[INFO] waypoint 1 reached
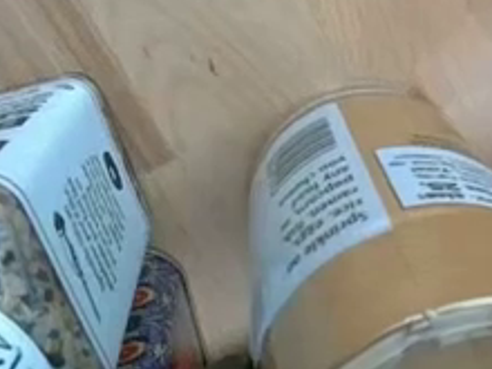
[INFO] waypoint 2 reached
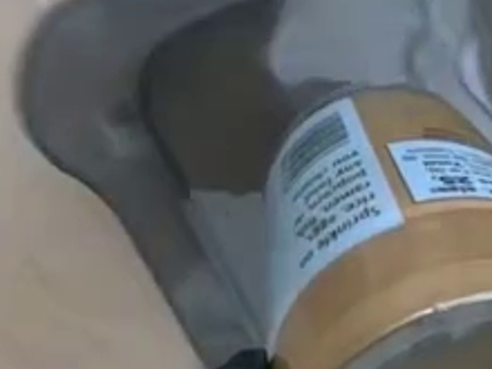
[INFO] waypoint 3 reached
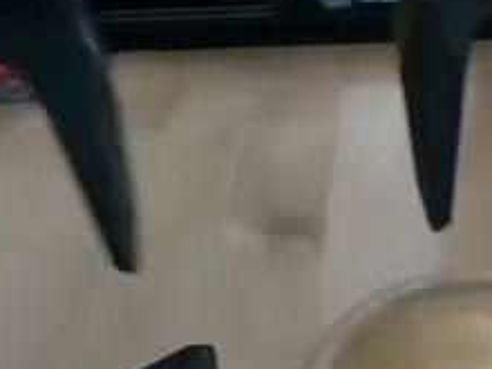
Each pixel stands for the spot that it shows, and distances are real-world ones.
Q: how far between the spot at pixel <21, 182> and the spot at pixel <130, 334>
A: ~13.9 cm
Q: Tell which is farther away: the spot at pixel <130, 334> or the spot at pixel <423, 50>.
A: That's the spot at pixel <130, 334>.
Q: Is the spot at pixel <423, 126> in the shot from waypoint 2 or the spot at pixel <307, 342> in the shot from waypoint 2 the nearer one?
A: The spot at pixel <307, 342> in the shot from waypoint 2 sits closer.
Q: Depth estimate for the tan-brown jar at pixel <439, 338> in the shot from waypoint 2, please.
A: The tan-brown jar at pixel <439, 338> in the shot from waypoint 2 sits about 8.2 cm away.
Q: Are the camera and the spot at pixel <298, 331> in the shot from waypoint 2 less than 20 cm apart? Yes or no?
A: yes
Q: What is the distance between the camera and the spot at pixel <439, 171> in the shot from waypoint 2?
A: I'd estimate 11.0 cm.
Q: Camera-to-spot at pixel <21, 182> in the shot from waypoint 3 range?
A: Approximately 39.3 cm.
